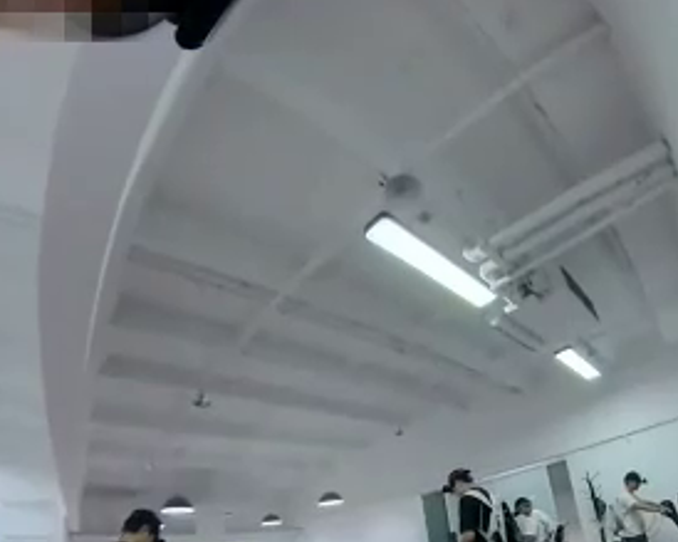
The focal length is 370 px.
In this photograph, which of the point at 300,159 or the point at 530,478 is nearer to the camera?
the point at 300,159

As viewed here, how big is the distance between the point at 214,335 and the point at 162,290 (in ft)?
2.54

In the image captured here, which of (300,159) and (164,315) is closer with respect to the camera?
(300,159)

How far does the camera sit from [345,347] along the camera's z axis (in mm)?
4790

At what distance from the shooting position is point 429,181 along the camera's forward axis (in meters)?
2.67

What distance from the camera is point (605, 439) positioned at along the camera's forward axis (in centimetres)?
439.1

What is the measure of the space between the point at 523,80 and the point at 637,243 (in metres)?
2.03

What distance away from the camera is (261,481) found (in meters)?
5.85

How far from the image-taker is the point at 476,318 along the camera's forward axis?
4.23m

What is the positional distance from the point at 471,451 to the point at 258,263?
481.2cm

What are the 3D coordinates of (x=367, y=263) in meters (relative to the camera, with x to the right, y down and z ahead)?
(0.250, -0.072, 3.513)

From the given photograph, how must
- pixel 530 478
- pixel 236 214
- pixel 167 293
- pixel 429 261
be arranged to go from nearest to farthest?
pixel 429 261, pixel 236 214, pixel 167 293, pixel 530 478

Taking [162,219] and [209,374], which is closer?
[162,219]

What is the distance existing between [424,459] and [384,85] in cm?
540.7

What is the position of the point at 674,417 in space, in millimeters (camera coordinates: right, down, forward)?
(4690, 1676, 3694)

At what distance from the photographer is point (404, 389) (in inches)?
222.80

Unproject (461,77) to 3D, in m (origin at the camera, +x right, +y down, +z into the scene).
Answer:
(0.639, -1.155, 2.181)

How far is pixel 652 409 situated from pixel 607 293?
247.2cm

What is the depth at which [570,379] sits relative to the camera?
527.0 centimetres

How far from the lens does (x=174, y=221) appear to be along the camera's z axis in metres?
3.05

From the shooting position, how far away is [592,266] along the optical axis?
311.2cm

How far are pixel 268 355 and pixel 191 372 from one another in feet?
4.01

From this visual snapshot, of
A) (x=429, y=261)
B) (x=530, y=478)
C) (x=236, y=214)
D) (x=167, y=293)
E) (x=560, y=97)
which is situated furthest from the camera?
(x=530, y=478)
